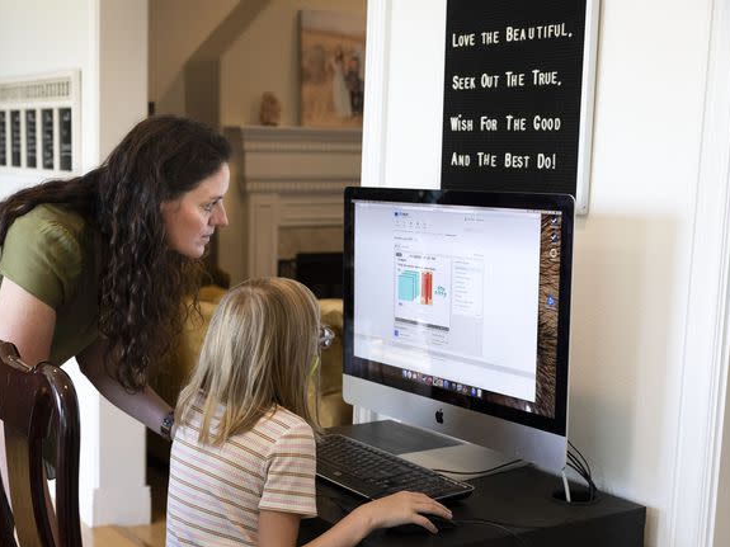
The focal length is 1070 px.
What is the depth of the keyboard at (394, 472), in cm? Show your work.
Edge pixels: (319, 437), (468, 496)
Physical size ≈ 28.1 cm
Apparent size = sqrt((468 - 319)^2 + (496 - 437)^2) = 160 px
Depth = focal length * physical size / apparent size = 1070 * 28.1 / 160 = 187.9 cm
